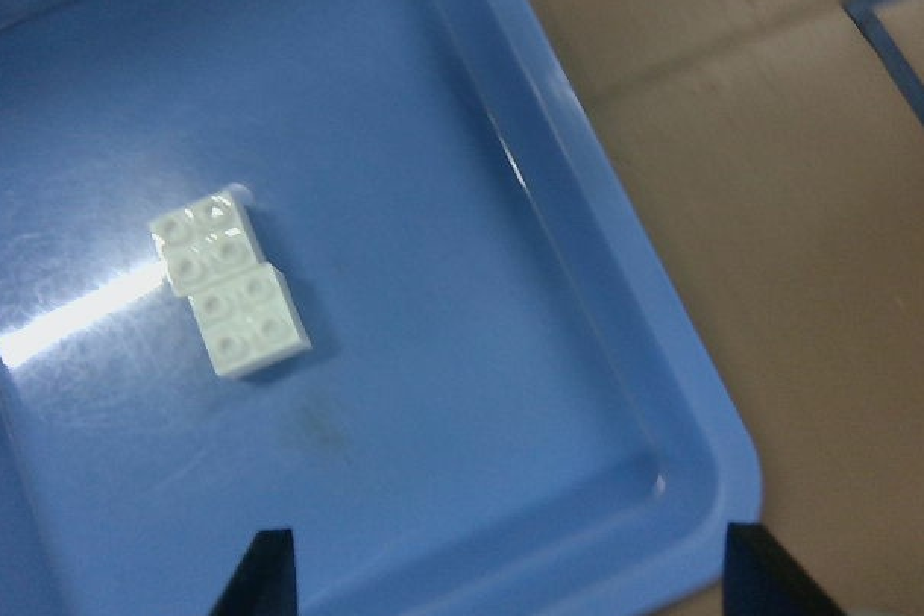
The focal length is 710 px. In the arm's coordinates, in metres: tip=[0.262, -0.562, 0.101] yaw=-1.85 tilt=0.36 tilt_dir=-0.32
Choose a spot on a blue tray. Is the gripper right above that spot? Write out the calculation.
Blue tray: at (506, 462)
Spot straight below the gripper: (485, 514)
Gap right in the picture ~ 0.008 m
Gap up in the picture ~ 0.019 m
Picture right, in the arm's axes = (cos(yaw), sin(yaw)) = (cos(-1.85), sin(-1.85)) = (-0.276, -0.961)
Picture up, in the arm's axes = (-sin(yaw), cos(yaw)) = (0.961, -0.276)
Move = gap right * picture right + gap up * picture up = 0.008 * (-0.276, -0.961) + 0.019 * (0.961, -0.276) = (0.016, -0.013) m
Target = tip + move = (0.262, -0.562) + (0.016, -0.013) = (0.278, -0.575) m
Length of the move = sqrt(0.016**2 + (-0.013)**2) = 0.021 m
Lined up (within 0.02 m)? 0.021 >= 0.02, so no
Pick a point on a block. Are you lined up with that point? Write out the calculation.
Block: at (246, 314)
Spot straight below the gripper: (485, 514)
Gap right in the picture ~ -0.085 m
Gap up in the picture ~ 0.071 m
Picture right, in the arm's axes = (cos(yaw), sin(yaw)) = (cos(-1.85), sin(-1.85)) = (-0.276, -0.961)
Picture up, in the arm's axes = (-sin(yaw), cos(yaw)) = (0.961, -0.276)
Move = gap right * picture right + gap up * picture up = -0.085 * (-0.276, -0.961) + 0.071 * (0.961, -0.276) = (0.092, 0.062) m
Target = tip + move = (0.262, -0.562) + (0.092, 0.062) = (0.354, -0.500) m
Length of the move = sqrt(0.092**2 + 0.062**2) = 0.111 m
Lined up (within 0.02 m)? 0.111 >= 0.02, so no
